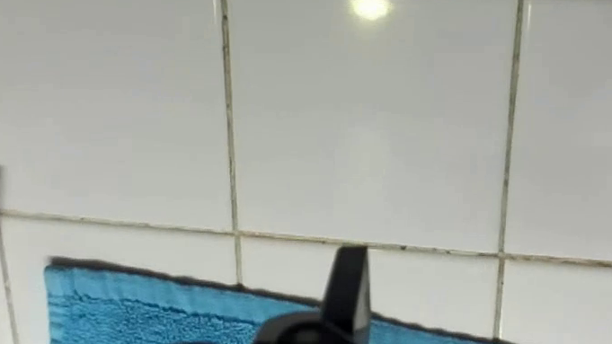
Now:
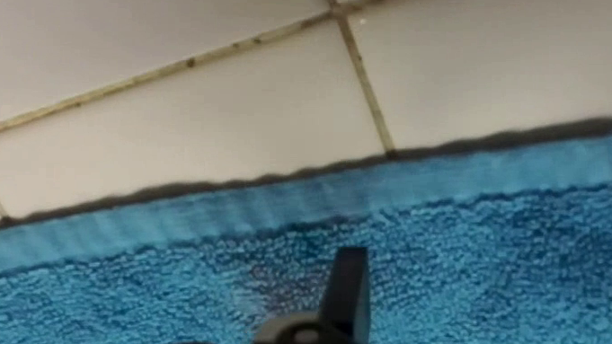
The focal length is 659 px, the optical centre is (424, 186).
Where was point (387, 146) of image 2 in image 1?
[495, 335]
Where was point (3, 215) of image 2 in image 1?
[239, 282]
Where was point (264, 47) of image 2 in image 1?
[450, 256]
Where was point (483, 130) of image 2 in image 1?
out of view
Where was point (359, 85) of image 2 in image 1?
[495, 298]
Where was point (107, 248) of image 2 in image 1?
hidden
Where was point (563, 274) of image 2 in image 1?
out of view
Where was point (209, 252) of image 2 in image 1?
out of view
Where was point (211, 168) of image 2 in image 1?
[384, 307]
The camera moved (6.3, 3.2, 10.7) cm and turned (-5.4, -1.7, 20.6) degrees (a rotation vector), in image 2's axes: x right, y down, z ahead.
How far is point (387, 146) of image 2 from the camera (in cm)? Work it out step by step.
In image 1: (495, 335)
Lens distortion: small
Without the rotation = (495, 335) rotated by (5.4, 1.7, -20.6) degrees = (550, 235)
Disparity in x = 550 - 387 = 163 px
Pixels from centre = 550 - 424 = 126 px
Depth = (focal length * move right - pixels from centre * move ahead) / disparity = (659 * 6.3 - 126 * 10.7) / 163 = (4151.7 - 1348.2) / 163 = 2803.5 / 163 = 17.2 cm
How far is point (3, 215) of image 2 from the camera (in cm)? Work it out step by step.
In image 1: (239, 282)
Lens distortion: small
Without the rotation = (239, 282) rotated by (5.4, 1.7, -20.6) degrees = (295, 274)
Disparity in x = 295 - 3 = 292 px
Pixels from centre = 295 - 424 = -129 px
Depth = (focal length * move right - pixels from centre * move ahead) / disparity = (659 * 6.3 - (-129) * 10.7) / 292 = (4151.7 - (-1380.3)) / 292 = 5532 / 292 = 18.9 cm
